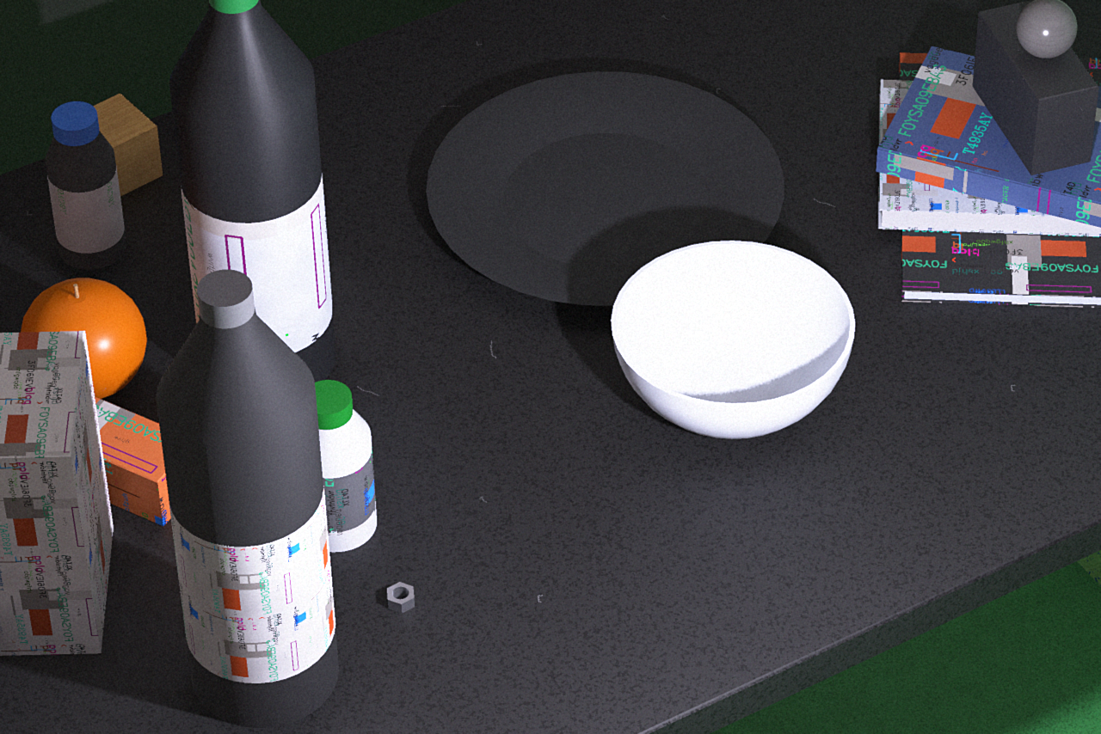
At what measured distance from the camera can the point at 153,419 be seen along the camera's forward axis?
7.533ft

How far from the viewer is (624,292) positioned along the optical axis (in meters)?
2.28

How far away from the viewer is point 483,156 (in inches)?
96.94

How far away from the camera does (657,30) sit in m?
2.58

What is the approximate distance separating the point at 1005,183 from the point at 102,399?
2.011 feet

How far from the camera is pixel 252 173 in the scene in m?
2.17

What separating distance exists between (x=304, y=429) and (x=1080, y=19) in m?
0.85

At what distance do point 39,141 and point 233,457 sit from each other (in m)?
0.95

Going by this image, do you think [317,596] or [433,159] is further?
[433,159]

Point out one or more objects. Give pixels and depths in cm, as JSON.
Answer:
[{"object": "plate", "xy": [599, 181], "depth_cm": 245.2}, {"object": "bottle", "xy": [248, 513], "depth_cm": 198.2}]

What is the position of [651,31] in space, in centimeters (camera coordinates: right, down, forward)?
(7.3, -24.2, 257.7)

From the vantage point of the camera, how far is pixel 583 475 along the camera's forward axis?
2.25 meters

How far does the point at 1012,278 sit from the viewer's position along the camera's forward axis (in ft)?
7.76

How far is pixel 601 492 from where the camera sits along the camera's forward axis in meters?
2.24

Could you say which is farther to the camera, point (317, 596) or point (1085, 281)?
point (1085, 281)

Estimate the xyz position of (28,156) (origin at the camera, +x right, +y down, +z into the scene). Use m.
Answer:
(-0.415, -0.167, 2.850)

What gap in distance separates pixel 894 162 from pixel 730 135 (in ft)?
0.41
